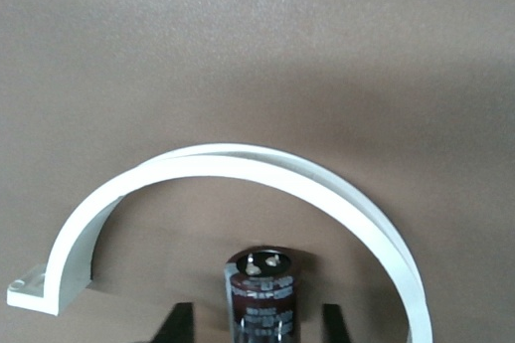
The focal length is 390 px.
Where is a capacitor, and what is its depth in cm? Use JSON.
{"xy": [264, 310], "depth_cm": 14.2}
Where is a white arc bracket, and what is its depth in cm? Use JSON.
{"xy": [228, 172], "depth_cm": 13.1}
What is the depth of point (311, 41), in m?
0.134
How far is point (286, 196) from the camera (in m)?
0.155
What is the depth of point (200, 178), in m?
0.159
